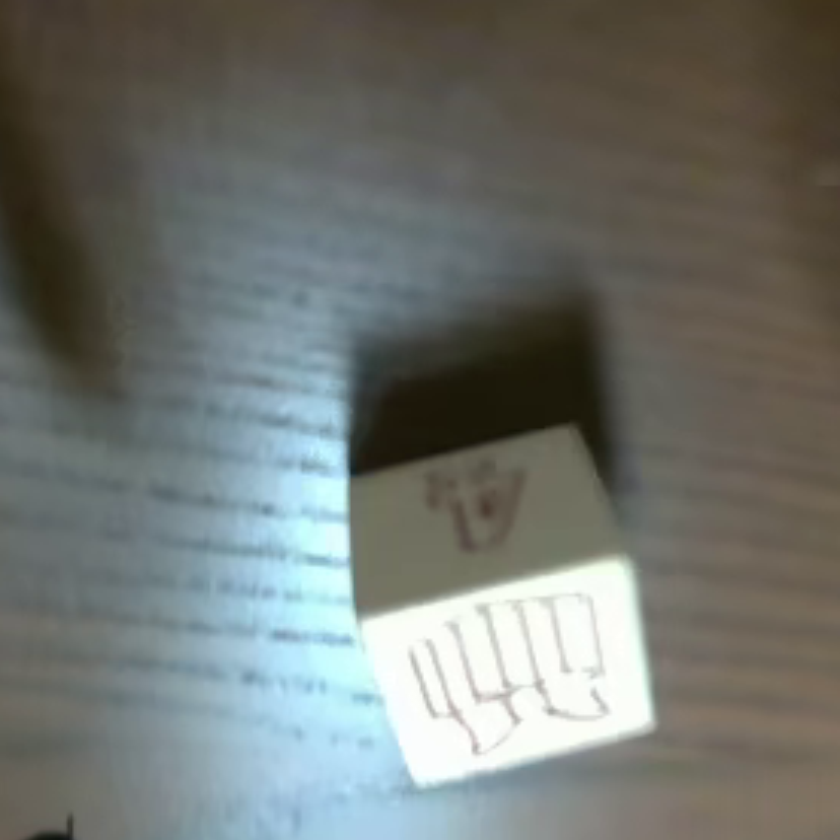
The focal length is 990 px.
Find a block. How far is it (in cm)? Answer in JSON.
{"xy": [491, 567], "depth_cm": 11.2}
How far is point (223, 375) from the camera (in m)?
0.119
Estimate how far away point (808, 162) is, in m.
0.116
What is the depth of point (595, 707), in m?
0.123
